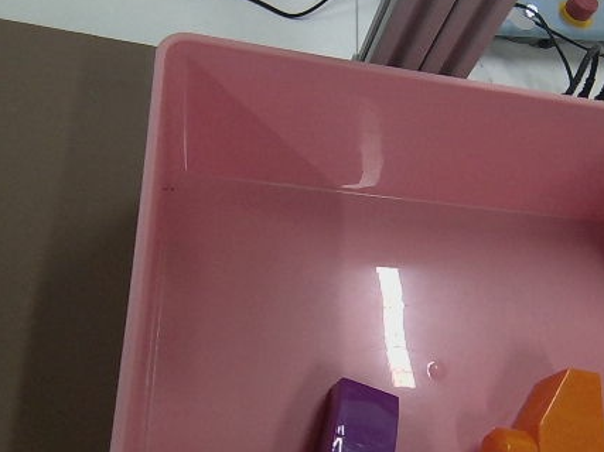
Which object has the greater depth, the spot at (473, 441) or the spot at (143, 297)?
spot at (473, 441)
Could you figure out which of the spot at (559, 16) and the spot at (286, 208) is farther away?
spot at (559, 16)
depth from camera for the spot at (9, 72)
(in centimeters)
39.2
Of the spot at (590, 249) and the spot at (376, 141), which is a longer way from the camera?
spot at (590, 249)
